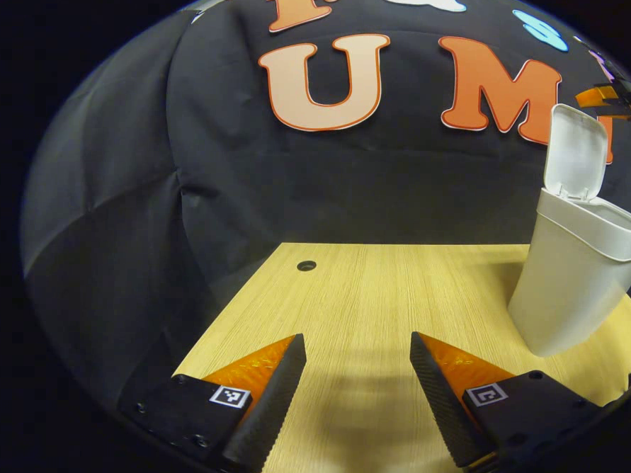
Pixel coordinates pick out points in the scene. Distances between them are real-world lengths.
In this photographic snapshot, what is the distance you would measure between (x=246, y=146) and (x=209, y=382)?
55.2 cm

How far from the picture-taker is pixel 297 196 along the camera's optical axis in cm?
56.9

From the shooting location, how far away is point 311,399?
0.238 meters

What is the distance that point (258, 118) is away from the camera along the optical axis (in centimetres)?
46.1

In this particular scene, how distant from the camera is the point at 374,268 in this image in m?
0.513

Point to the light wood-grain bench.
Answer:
(380,293)

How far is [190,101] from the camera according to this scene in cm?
40.3

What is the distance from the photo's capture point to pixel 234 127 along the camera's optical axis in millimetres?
470

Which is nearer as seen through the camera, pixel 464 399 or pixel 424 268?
pixel 464 399

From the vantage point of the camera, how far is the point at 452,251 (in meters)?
0.517

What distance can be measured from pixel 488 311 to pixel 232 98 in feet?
2.510

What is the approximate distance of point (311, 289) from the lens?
472 mm

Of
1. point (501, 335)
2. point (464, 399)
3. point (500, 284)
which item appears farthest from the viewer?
point (500, 284)

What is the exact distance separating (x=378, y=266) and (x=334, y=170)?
0.912 feet

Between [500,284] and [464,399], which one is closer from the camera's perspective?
[464,399]

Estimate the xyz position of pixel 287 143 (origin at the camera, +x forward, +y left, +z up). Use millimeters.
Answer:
(488, 71, 244)

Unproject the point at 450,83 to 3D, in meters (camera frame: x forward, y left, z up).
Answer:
(0.310, -0.265, 0.378)

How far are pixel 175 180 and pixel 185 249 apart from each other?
201 mm
